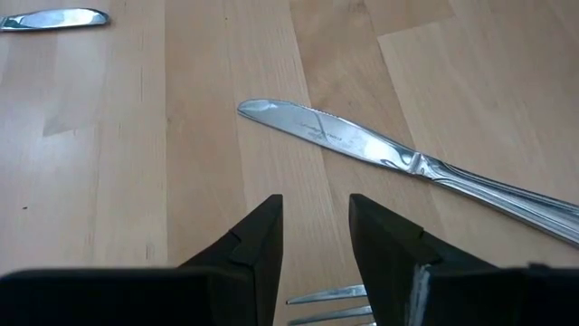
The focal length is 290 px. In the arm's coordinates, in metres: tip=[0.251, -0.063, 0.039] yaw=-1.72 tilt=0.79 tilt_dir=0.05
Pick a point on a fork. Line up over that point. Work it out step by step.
Fork: at (355, 291)
Spot straight below the gripper: (325, 231)
Error right in the image ≈ 0.012 m
Error up in the image ≈ -0.026 m
Image right, in the arm's axes = (cos(yaw), sin(yaw)) = (cos(-1.72), sin(-1.72)) = (-0.149, -0.989)
Image up, in the arm's axes = (-sin(yaw), cos(yaw)) = (0.989, -0.149)
Move = error right × image right + error up × image up = 0.012 × (-0.149, -0.989) + (-0.026) × (0.989, -0.149) = (-0.028, -0.008) m
Target = tip + move = (0.251, -0.063) + (-0.028, -0.008) = (0.223, -0.071) m
Length of the move = √((-0.028)² + (-0.008)²) = 0.029 m
Lined up before the move (within 0.02 m)? 0.029 ≥ 0.02, so no
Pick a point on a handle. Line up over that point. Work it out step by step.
Handle: at (541, 211)
Spot straight below the gripper: (325, 231)
Error right in the image ≈ 0.094 m
Error up in the image ≈ 0.005 m
Image right, in the arm's axes = (cos(yaw), sin(yaw)) = (cos(-1.72), sin(-1.72)) = (-0.149, -0.989)
Image up, in the arm's axes = (-sin(yaw), cos(yaw)) = (0.989, -0.149)
Move = error right × image right + error up × image up = 0.094 × (-0.149, -0.989) + 0.005 × (0.989, -0.149) = (-0.009, -0.094) m
Target = tip + move = (0.251, -0.063) + (-0.009, -0.094) = (0.242, -0.157) m
Length of the move = √((-0.009)² + (-0.094)²) = 0.094 m
Lined up before the move (within 0.02 m)? 0.094 ≥ 0.02, so no
